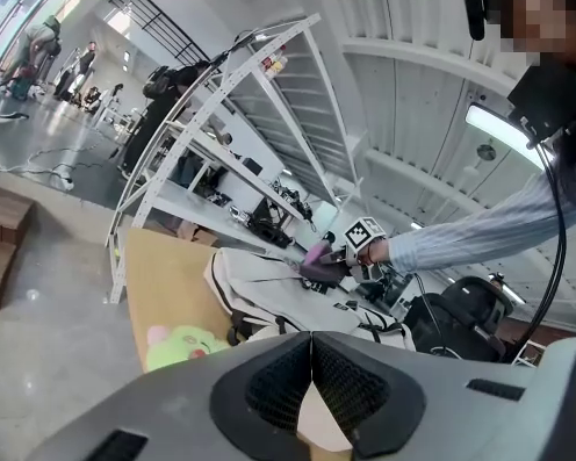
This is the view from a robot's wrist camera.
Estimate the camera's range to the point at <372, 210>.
4462 millimetres

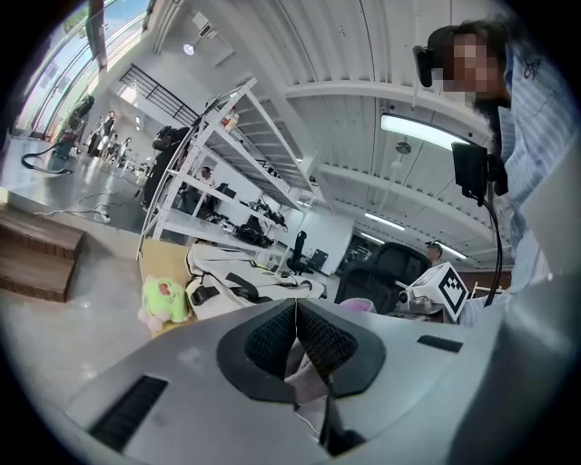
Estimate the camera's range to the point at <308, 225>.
5015 millimetres

